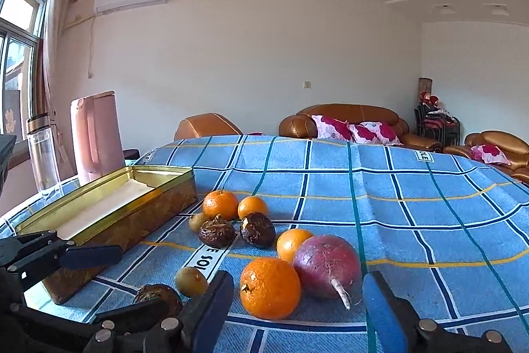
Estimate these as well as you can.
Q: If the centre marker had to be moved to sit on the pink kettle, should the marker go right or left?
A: left
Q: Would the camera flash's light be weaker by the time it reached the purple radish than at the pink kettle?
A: no
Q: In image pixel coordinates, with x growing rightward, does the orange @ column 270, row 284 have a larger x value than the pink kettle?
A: yes
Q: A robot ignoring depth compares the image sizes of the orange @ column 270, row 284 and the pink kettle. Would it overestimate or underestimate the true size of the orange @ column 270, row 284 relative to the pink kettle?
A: overestimate
